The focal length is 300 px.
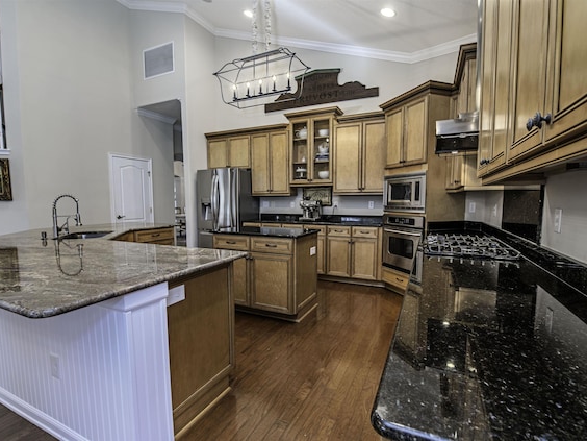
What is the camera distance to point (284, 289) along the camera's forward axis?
2.96m

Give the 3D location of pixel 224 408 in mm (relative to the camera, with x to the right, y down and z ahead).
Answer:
(-422, 1138, 1784)

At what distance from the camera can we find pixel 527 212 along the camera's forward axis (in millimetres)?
1993

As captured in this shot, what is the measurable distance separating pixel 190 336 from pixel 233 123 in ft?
15.8

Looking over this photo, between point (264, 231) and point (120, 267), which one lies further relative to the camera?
point (264, 231)

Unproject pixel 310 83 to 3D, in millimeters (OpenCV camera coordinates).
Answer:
(288, -2321, 5035)

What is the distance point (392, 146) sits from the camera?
393 cm

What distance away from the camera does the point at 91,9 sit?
478cm

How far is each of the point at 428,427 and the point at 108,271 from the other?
4.54 ft

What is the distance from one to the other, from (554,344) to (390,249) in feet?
10.9

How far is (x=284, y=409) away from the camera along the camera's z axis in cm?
177

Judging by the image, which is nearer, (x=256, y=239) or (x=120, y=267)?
(x=120, y=267)

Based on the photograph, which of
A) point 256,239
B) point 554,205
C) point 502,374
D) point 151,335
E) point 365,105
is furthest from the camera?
point 365,105

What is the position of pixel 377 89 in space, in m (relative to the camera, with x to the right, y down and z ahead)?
(1.31, -2.05, 4.65)

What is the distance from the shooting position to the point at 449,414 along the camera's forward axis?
0.47m

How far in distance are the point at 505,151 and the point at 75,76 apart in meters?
5.90

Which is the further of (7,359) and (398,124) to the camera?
(398,124)

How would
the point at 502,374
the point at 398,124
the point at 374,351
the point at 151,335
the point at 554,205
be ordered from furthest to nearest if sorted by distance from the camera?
the point at 398,124 → the point at 374,351 → the point at 554,205 → the point at 151,335 → the point at 502,374

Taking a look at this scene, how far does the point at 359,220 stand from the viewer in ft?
15.8

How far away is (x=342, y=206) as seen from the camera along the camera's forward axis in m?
4.99

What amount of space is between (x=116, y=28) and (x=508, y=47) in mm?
6315

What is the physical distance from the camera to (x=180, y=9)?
481 cm

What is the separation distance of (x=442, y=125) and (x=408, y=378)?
1.78 metres
